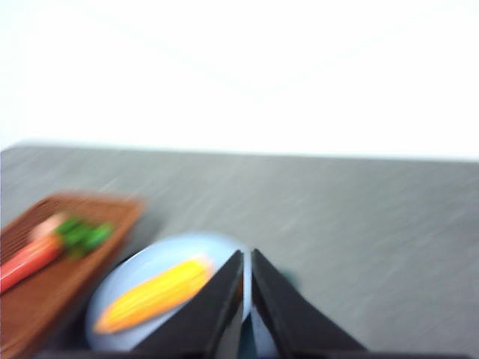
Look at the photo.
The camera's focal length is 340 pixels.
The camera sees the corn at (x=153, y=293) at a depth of 40.7 centimetres.
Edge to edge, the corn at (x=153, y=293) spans 4.2 centimetres.
